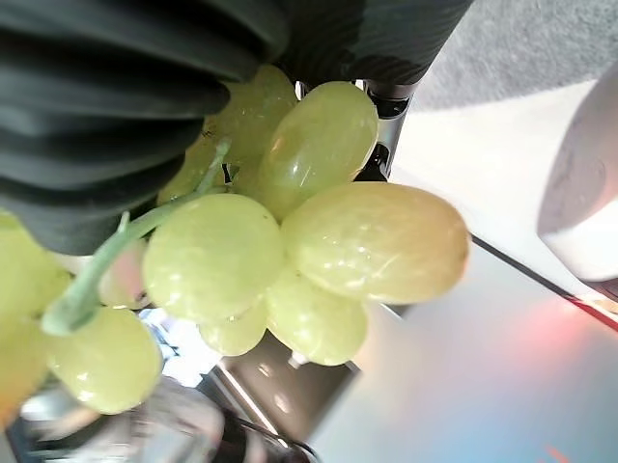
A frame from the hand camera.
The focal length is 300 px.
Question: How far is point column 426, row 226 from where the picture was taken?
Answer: 7.3 centimetres or so.

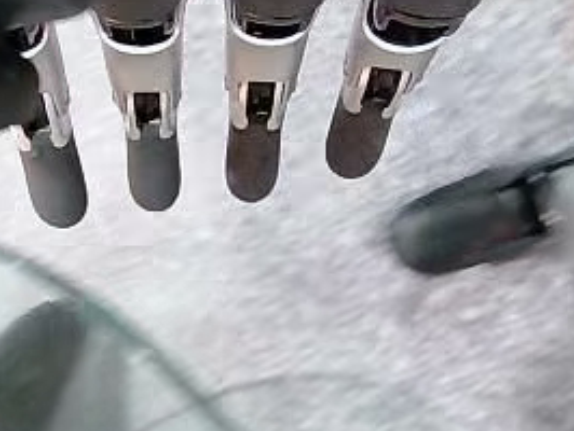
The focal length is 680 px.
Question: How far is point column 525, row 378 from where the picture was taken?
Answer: 61.1 centimetres or so.

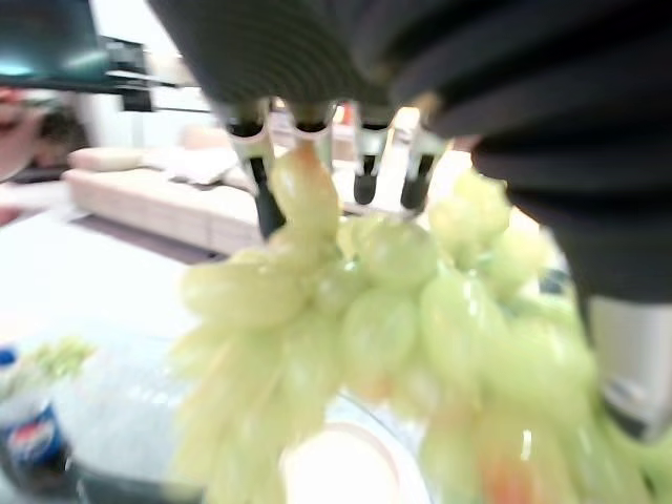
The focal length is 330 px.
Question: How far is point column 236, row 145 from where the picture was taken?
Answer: 11.5 centimetres or so.

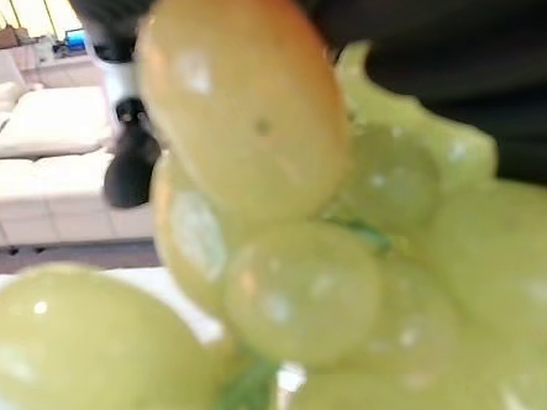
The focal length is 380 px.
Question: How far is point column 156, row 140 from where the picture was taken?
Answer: 12.0 centimetres or so.

